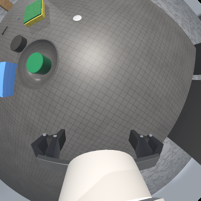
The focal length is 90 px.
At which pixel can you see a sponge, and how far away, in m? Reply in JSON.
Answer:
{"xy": [36, 16], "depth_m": 0.117}

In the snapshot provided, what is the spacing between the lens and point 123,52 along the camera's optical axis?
0.180 meters

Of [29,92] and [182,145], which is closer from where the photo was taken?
[29,92]

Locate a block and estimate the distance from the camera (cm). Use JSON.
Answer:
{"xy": [6, 79], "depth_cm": 13.1}

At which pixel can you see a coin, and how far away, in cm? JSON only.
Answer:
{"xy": [77, 18], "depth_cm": 15.2}

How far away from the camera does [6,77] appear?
13.1 cm

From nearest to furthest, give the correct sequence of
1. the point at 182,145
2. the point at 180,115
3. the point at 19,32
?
the point at 19,32, the point at 182,145, the point at 180,115

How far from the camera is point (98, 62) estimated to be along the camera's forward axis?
7.08 inches

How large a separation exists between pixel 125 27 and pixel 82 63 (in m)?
0.147

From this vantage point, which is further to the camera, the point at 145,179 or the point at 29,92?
the point at 145,179

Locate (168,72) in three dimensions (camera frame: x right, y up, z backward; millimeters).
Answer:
(193, 75, -198)

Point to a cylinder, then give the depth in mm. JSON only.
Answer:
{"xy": [38, 64], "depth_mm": 127}

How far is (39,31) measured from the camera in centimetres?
14.8

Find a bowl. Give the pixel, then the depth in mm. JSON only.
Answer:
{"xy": [45, 50], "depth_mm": 156}

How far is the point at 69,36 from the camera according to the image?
0.162m

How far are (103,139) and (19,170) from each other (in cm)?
47.0

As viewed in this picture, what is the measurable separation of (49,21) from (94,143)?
0.343 metres

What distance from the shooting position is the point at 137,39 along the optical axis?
0.177 metres

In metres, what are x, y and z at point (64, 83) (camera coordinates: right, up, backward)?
(-0.077, 0.036, -0.180)

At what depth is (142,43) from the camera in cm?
18.0

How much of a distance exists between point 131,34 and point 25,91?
30.0 centimetres

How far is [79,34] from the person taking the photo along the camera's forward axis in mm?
164
